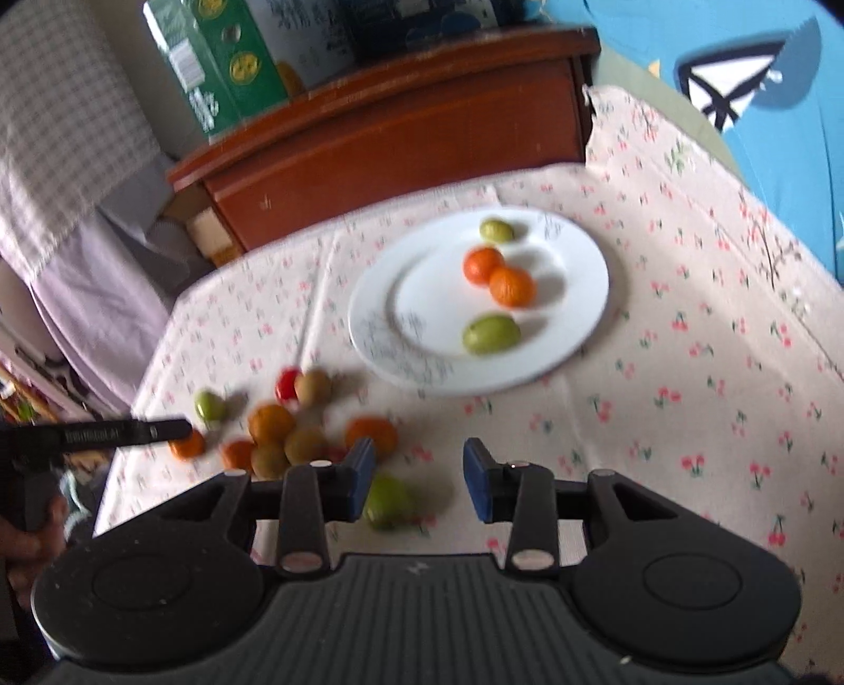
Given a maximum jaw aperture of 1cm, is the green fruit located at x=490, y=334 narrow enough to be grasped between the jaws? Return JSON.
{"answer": false}
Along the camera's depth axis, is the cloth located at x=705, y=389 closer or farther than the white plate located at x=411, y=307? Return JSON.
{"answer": "closer"}
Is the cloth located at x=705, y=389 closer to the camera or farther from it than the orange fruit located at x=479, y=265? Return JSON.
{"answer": "closer"}
